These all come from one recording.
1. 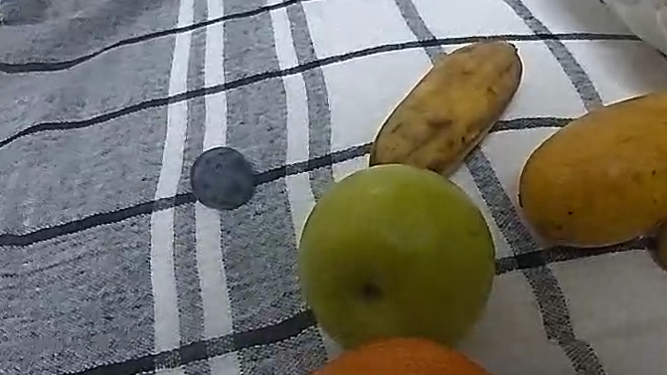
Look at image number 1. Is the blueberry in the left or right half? Left
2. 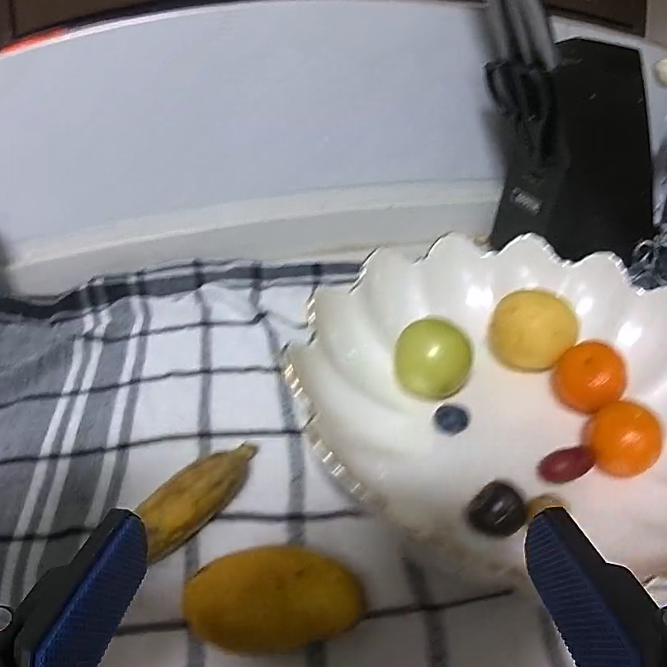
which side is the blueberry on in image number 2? Right
